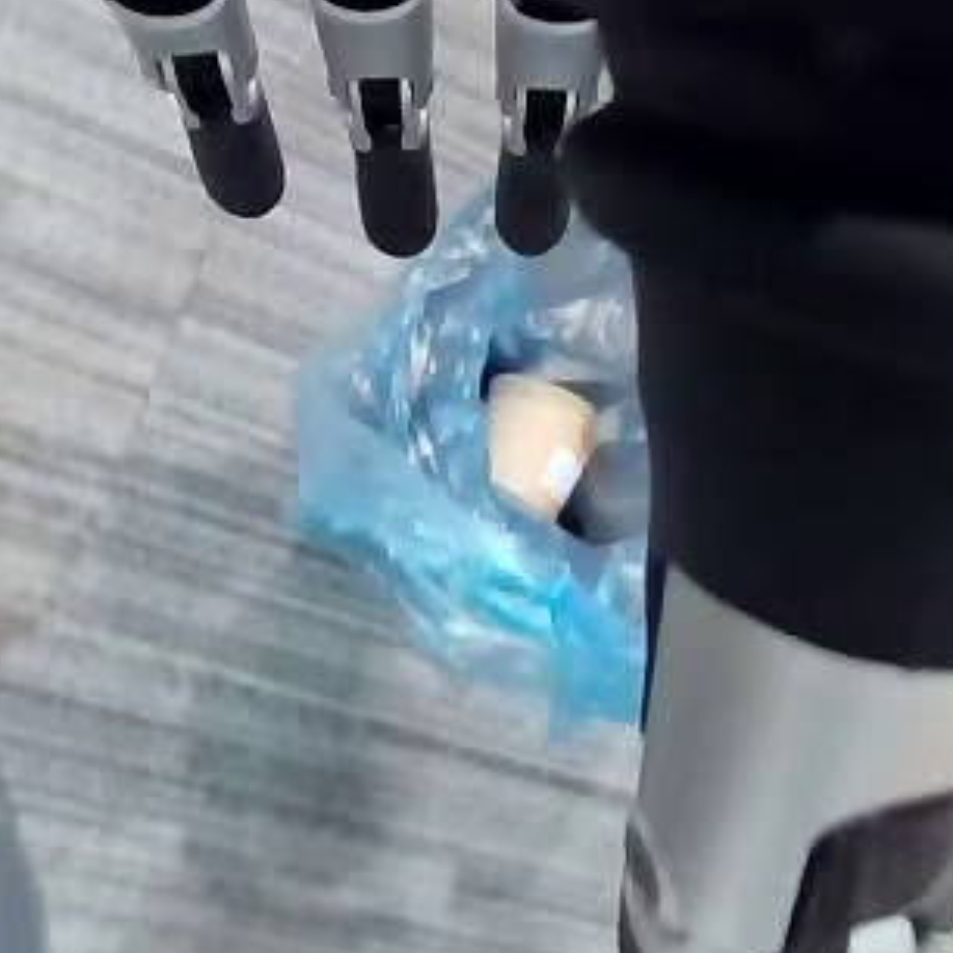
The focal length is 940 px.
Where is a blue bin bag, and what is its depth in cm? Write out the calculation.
Pixel: (524, 605)
Edge pixels: (471, 207), (471, 677)
Size in the image = 677 - 207 = 470 px
True size ≈ 18.8 cm
Depth = focal length * true size / size in the image = 940 * 18.8 / 470 = 37.6 cm
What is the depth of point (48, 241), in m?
0.549
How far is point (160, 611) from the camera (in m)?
0.541
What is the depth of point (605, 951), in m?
0.614
